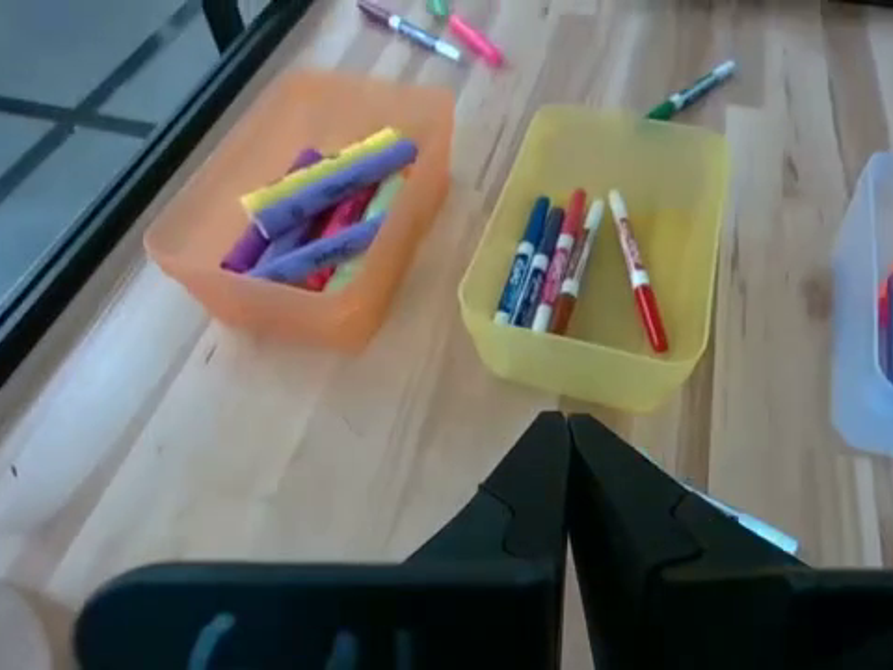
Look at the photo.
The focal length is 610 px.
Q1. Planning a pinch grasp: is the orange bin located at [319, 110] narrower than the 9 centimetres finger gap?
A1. No.

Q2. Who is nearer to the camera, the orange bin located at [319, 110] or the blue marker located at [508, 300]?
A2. blue marker

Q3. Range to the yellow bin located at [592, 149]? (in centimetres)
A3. 41.5

